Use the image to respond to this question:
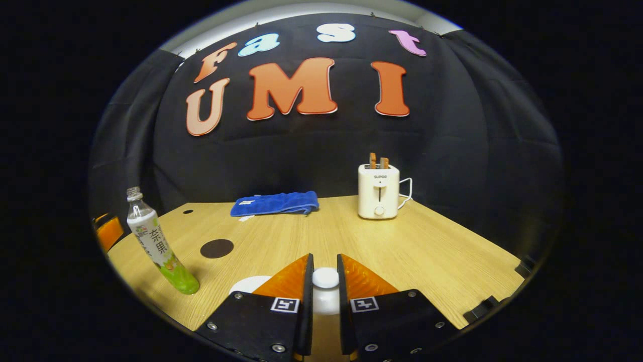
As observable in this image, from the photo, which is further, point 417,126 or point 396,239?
point 417,126

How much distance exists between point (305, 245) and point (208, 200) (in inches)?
28.31

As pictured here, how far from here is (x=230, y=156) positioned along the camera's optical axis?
0.682m

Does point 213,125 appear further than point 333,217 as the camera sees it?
Yes

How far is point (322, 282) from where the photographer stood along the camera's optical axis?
0.107 metres

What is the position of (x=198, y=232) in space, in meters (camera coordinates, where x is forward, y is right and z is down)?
(0.426, -0.437, 0.188)

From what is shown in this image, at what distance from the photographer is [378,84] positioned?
0.579m

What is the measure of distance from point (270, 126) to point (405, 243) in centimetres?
69.8

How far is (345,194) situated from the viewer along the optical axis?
30.25 inches

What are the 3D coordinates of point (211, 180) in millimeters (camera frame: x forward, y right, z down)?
(715, -586, -30)

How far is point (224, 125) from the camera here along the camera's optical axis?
62.9 centimetres

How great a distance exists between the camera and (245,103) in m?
0.602

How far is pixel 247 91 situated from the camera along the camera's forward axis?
0.581 m

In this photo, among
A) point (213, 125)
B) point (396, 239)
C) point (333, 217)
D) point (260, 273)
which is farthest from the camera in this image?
point (213, 125)

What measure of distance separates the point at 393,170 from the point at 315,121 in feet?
1.333

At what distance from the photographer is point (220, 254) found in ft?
1.024

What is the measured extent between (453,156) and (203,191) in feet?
4.302
